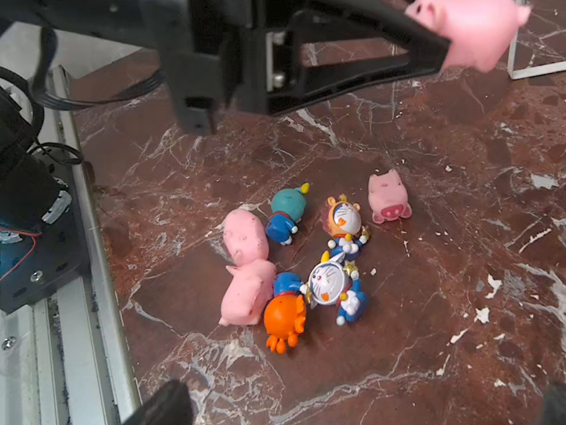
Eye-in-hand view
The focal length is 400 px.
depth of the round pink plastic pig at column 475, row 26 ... 14 centimetres
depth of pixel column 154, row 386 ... 31 centimetres
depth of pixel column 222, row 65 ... 14 centimetres
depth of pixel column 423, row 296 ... 28 centimetres
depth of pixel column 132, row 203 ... 44 centimetres
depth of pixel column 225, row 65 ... 14 centimetres
